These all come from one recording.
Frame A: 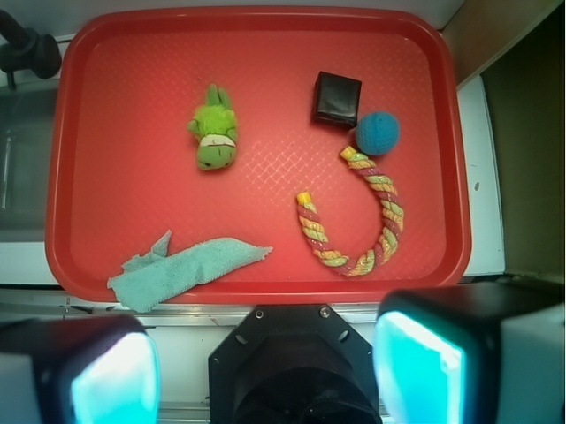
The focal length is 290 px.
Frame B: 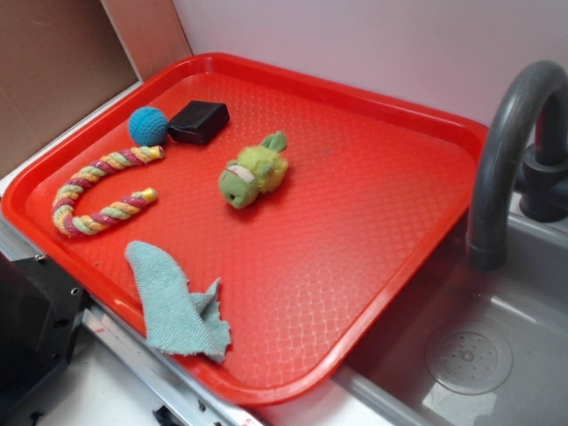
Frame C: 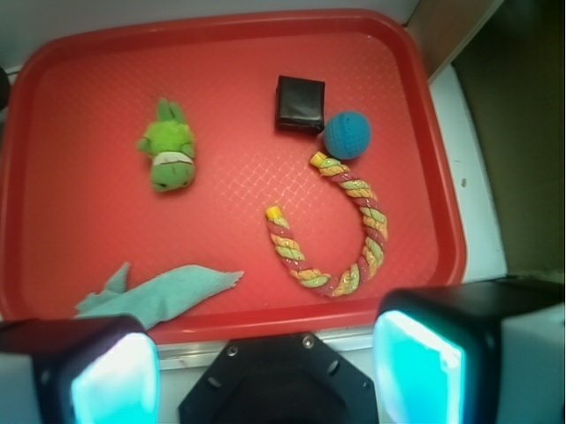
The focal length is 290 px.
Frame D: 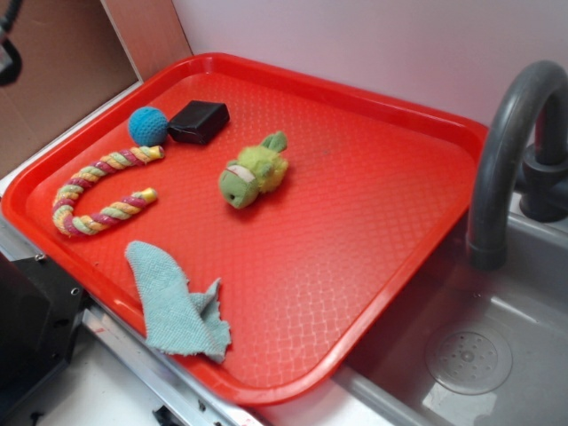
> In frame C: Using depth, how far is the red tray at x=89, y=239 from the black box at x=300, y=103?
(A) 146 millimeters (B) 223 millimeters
(B)
